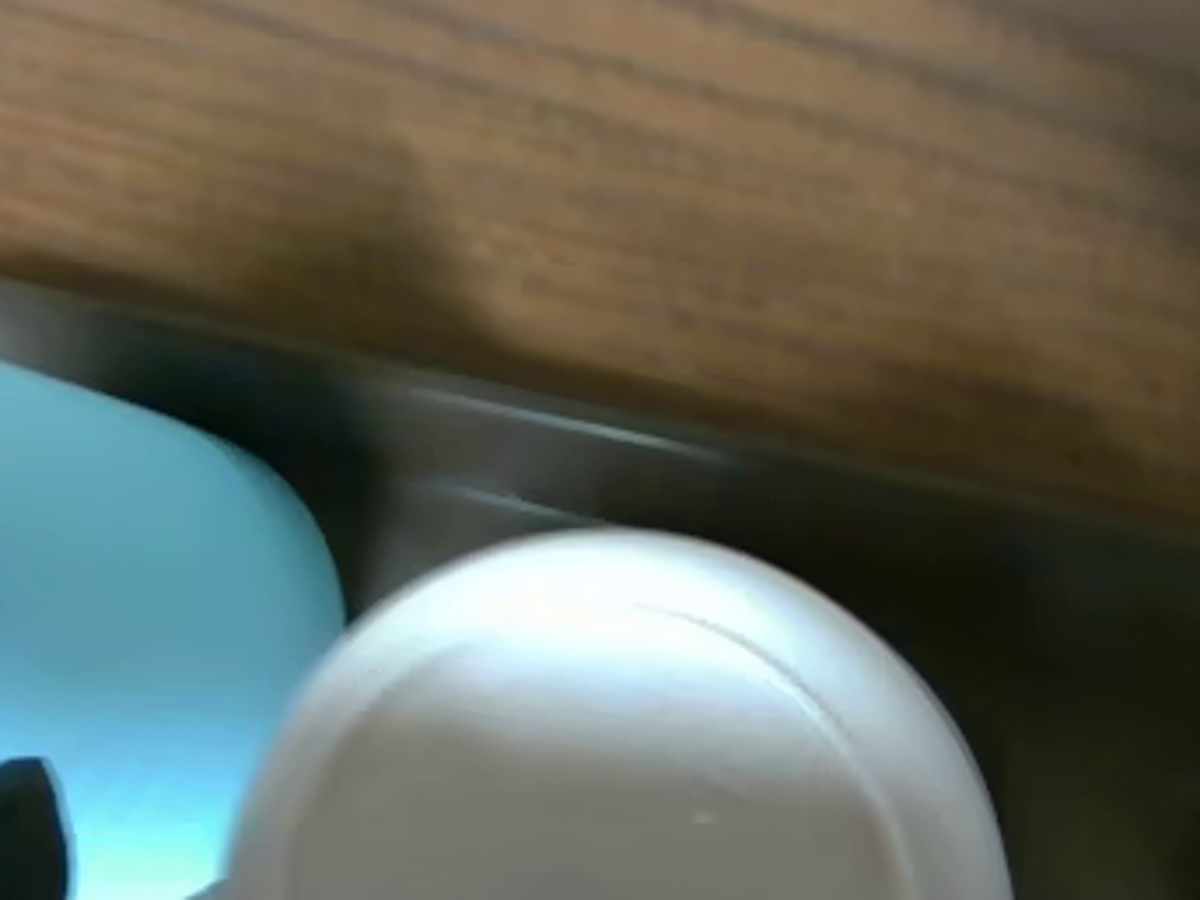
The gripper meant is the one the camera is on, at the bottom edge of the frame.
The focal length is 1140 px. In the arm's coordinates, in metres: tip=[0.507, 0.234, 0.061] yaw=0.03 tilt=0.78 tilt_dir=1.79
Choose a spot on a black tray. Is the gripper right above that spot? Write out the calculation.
Black tray: at (1117, 649)
Spot straight below the gripper: (620, 857)
Gap right in the picture: about 0.057 m
Gap up in the picture: about 0.026 m
Picture right, in the arm's axes = (cos(yaw), sin(yaw)) = (cos(0.03), sin(0.03)) = (1.000, 0.030)
Picture up, in the arm's axes = (-sin(yaw), cos(yaw)) = (-0.030, 1.000)
Move = gap right * picture right + gap up * picture up = 0.057 * (1.000, 0.030) + 0.026 * (-0.030, 1.000) = (0.056, 0.028) m
New position = tip + move = (0.507, 0.234) + (0.056, 0.028) = (0.563, 0.262) m
Distance to move = sqrt(0.056^2 + 0.028^2) = 0.063 m
Lined up (within 0.02 m)? 0.063 >= 0.02, so no
